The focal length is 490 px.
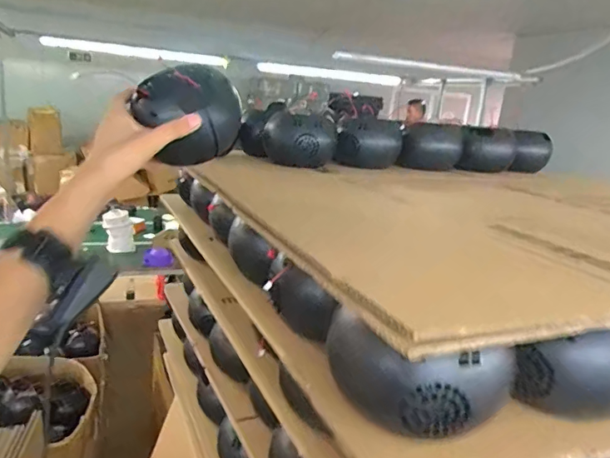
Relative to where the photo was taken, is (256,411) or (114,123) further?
(256,411)

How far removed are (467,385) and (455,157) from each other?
0.707m

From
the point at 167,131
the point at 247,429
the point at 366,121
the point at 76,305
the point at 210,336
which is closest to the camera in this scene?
the point at 76,305

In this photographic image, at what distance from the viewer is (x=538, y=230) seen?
1.757 ft

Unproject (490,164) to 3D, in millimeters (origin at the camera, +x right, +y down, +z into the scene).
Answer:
(366, -128, 1008)

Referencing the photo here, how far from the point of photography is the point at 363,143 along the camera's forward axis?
0.938 meters

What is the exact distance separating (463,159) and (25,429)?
3.495ft

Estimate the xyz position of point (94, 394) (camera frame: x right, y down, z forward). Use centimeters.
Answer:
(-63.1, 49.5, 142.7)

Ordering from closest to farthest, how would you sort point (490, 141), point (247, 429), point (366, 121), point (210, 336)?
point (247, 429) → point (210, 336) → point (366, 121) → point (490, 141)

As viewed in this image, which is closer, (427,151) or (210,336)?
(210,336)

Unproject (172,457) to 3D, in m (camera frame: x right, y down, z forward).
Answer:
(-0.338, 0.582, 1.231)

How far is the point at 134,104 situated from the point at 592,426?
0.526 meters

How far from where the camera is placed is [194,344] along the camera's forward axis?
87.1 centimetres

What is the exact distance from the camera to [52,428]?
1260mm

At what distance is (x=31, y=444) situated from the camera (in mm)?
986

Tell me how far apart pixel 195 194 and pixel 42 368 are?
99.7 cm

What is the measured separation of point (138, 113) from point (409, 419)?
41.2 cm

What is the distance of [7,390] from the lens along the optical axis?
51.68 inches

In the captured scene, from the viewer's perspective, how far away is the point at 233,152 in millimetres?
965

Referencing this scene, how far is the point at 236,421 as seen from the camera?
68.1cm

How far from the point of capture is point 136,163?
19.97 inches

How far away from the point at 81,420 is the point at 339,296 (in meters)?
1.240

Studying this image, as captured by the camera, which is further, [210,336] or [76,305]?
[210,336]
